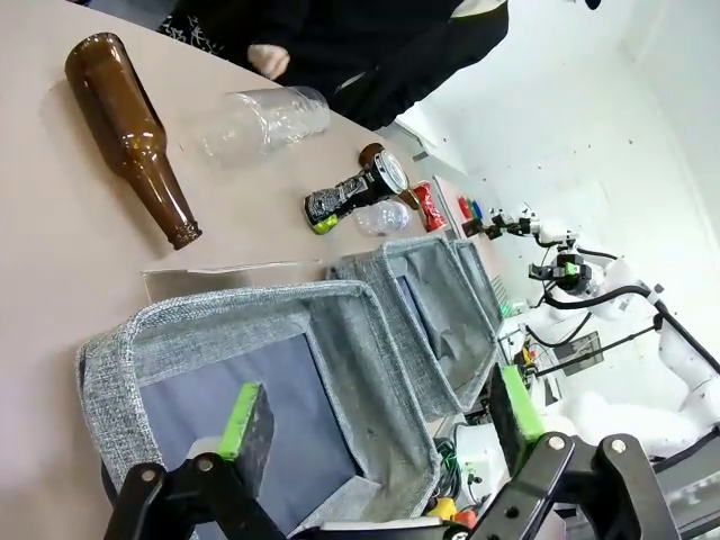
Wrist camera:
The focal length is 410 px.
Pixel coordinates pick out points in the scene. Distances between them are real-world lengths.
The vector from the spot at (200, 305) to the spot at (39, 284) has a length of 0.11 m.
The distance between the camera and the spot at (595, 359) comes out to 3.04 m.
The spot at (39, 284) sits 0.20 m from the camera.
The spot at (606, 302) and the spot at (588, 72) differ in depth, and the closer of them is the spot at (606, 302).
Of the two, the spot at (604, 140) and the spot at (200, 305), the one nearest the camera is the spot at (200, 305).
